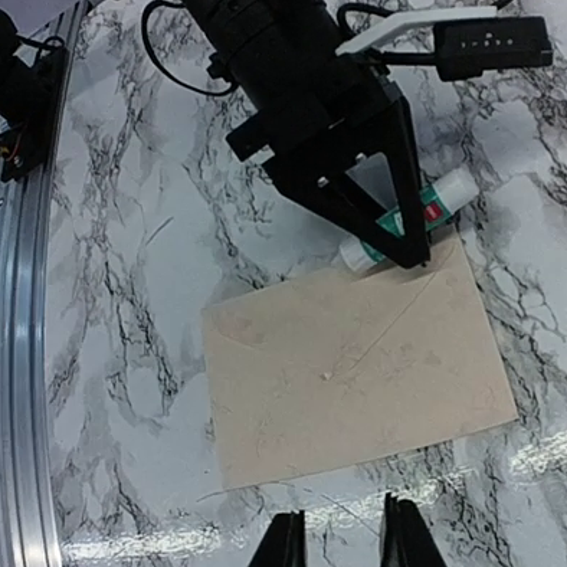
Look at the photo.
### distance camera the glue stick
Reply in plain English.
The glue stick lies at roughly 23.8 cm from the camera.

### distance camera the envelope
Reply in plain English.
The envelope lies at roughly 26.2 cm from the camera.

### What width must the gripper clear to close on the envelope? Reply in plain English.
The width across the envelope works out to 10.8 cm.

